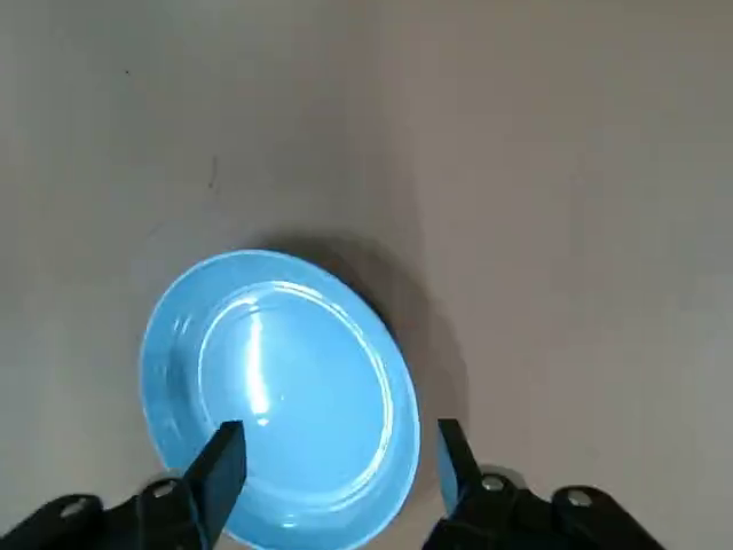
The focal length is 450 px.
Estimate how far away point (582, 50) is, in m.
0.208
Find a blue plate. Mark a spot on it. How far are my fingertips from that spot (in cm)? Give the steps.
Where the fingertips would meet: at (343, 432), depth ≈ 15.6 cm
Blue plate: at (258, 338), depth ≈ 29.1 cm
Ahead = object depth - fingertip depth = 29.1 - 15.6 = 13.5 cm
Right of the fingertips ≈ -6.4 cm
Down from the fingertips ≈ -1.4 cm
Total distance = √(ahead² + right² + down²) = √(13.5² + (-6.4)² + (-1.4)²) = 15.0 cm
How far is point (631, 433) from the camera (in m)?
0.224
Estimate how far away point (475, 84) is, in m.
0.226
